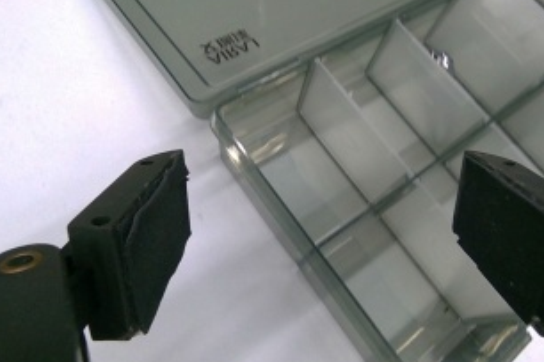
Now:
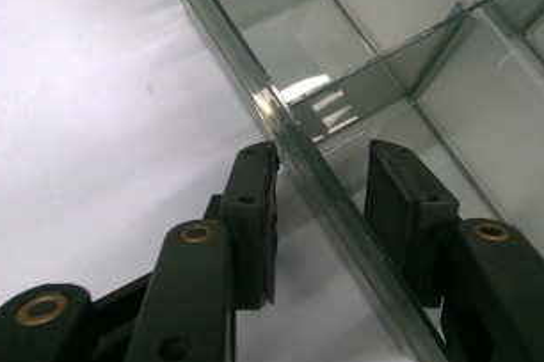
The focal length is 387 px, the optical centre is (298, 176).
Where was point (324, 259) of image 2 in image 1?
[331, 331]
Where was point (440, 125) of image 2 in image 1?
[398, 231]
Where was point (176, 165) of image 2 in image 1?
[225, 272]
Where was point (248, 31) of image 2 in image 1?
[264, 169]
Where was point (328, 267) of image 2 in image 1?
[334, 336]
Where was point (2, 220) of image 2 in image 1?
hidden
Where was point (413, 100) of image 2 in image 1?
[380, 214]
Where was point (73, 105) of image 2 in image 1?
hidden
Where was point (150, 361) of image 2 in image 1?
on the gripper
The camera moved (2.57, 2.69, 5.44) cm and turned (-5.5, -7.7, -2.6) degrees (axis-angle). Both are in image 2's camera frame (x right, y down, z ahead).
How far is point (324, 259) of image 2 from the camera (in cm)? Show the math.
Same point in image 1: (331, 331)
Lens distortion: small
Without the rotation = (331, 331) rotated by (5.5, 7.7, 2.6) degrees = (376, 294)
Parallax in x = 376 - 324 = 52 px
Pixels from centre = 376 - 298 = 78 px
Depth = (focal length × move right - pixels from centre × move ahead) / parallax = (387 × 2.57 - 78 × 5.44) / 52 = (994.59 - 424.32) / 52 = 570.27 / 52 = 11.0 cm
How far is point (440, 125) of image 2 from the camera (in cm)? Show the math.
Same point in image 1: (398, 231)
Lens distortion: small
Without the rotation = (398, 231) rotated by (5.5, 7.7, 2.6) degrees = (453, 201)
Parallax in y = 201 - 125 = 76 px
Pixels from centre = 201 - 176 = 25 px
Depth = (focal length × move down - pixels from centre × move ahead) / parallax = (387 × 2.69 - 25 × 5.44) / 76 = (1041.03 - 136) / 76 = 905.03 / 76 = 11.9 cm
